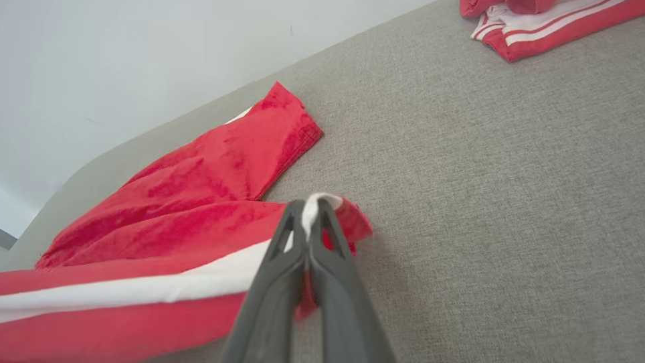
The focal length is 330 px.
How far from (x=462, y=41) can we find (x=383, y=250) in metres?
0.231

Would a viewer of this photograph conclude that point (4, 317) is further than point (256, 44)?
No

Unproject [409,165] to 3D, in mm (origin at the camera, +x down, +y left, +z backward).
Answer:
(-12, -63, -239)

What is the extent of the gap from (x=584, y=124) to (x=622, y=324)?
0.406 feet

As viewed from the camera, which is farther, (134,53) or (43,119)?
(43,119)

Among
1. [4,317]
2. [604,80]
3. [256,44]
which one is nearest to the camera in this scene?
[4,317]

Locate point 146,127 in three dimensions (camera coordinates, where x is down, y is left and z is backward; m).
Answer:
(-0.137, 0.448, -0.825)

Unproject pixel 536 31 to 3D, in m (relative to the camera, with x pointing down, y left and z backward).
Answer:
(-0.118, -0.170, -0.259)

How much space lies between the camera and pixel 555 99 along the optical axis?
0.223 m

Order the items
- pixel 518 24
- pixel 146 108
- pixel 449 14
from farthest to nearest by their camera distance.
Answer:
1. pixel 146 108
2. pixel 449 14
3. pixel 518 24

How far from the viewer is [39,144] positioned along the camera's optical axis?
890mm

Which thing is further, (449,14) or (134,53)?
(134,53)

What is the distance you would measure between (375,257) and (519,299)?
8.1 cm

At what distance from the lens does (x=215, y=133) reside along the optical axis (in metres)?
0.352

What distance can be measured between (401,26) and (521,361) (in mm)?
387

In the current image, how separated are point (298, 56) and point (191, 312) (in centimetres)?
61.6

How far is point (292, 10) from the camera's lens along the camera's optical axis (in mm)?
628

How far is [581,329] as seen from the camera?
0.458 feet

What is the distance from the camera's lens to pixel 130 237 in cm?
27.2

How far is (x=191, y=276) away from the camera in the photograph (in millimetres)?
158

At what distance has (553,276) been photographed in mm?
157

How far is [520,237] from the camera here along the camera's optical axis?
0.574ft
